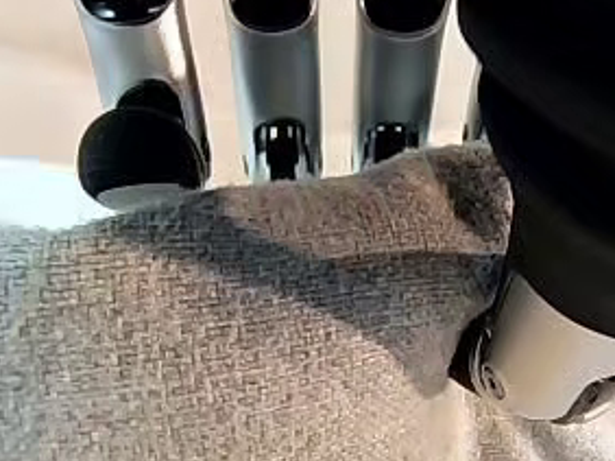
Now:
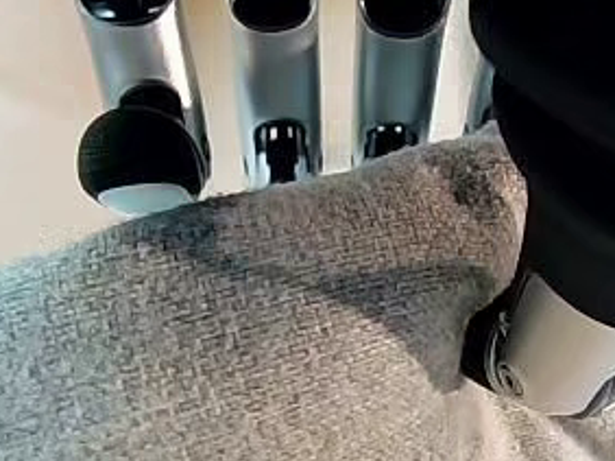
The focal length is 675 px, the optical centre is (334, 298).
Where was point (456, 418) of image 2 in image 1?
moved
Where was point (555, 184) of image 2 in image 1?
on the gripper
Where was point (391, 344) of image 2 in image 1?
moved
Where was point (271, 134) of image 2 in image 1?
on the gripper
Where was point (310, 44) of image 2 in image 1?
on the gripper
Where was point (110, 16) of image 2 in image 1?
on the gripper
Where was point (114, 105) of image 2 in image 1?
on the gripper
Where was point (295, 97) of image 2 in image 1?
on the gripper
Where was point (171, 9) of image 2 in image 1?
on the gripper
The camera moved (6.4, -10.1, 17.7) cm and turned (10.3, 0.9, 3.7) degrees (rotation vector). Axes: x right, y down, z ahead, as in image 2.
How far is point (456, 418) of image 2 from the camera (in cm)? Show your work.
Same point in image 1: it moved, so can't triangulate
Depth ≈ 10.3 cm
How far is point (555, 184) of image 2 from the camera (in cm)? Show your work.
Same point in image 1: it moves with the camera, so can't triangulate
Depth ≈ 6.4 cm
